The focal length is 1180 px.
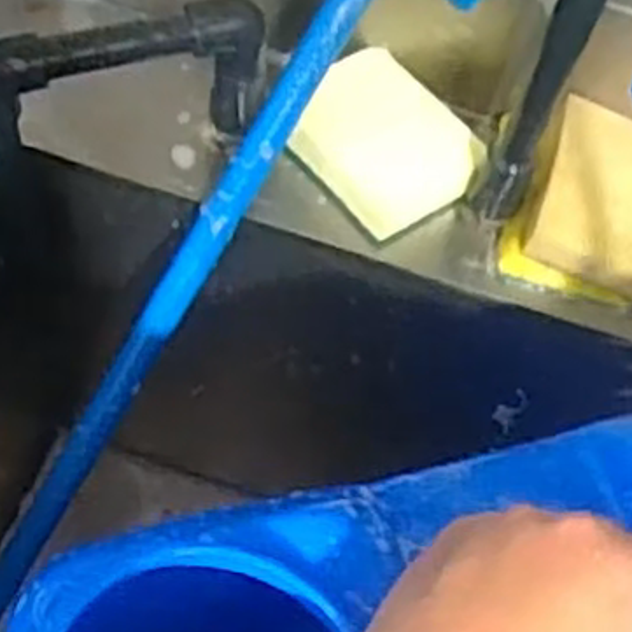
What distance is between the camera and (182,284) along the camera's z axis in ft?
2.089

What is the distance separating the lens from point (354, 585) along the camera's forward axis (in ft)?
1.347

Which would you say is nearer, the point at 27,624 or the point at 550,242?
the point at 27,624

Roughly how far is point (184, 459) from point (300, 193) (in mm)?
379

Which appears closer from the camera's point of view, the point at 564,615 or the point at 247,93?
the point at 564,615

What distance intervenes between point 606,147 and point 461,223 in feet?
0.276

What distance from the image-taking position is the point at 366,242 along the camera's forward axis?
0.648 meters

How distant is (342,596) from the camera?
0.408m

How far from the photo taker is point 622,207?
0.623 m

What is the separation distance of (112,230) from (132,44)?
5.03 inches

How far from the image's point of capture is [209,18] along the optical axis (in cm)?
59.0

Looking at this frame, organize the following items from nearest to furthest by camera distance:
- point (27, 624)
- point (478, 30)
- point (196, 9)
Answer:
point (27, 624), point (196, 9), point (478, 30)

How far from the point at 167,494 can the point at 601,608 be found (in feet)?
2.136

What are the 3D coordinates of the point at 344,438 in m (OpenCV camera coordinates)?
(0.024, 0.105, 1.007)

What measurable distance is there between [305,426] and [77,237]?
35.5 cm

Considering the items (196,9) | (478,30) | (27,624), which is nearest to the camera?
(27,624)

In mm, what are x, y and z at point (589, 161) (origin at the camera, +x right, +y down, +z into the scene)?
(142, -79, 635)

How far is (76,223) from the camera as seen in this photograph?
2.256 ft

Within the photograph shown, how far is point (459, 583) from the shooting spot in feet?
1.175

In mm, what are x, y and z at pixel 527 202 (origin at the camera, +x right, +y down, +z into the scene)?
(111, -59, 636)

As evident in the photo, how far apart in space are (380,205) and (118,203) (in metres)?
0.148

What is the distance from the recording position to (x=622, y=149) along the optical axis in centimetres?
64.8
